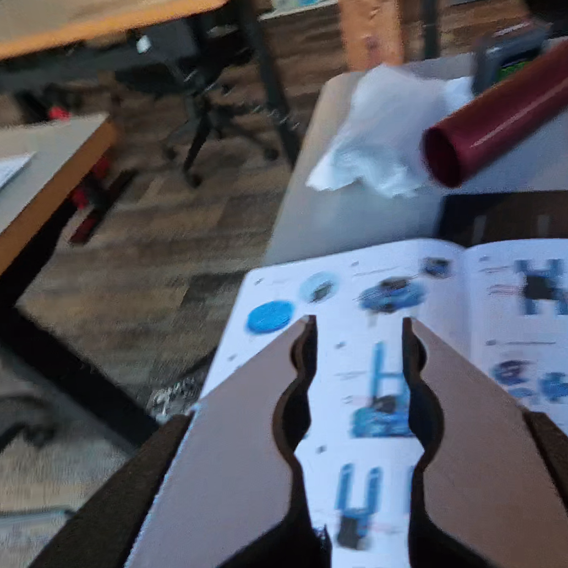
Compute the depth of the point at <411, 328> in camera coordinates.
12.3 centimetres

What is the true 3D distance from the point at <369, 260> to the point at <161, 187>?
221.1 centimetres

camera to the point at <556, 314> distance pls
28.9 centimetres

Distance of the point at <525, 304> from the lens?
30.3 centimetres

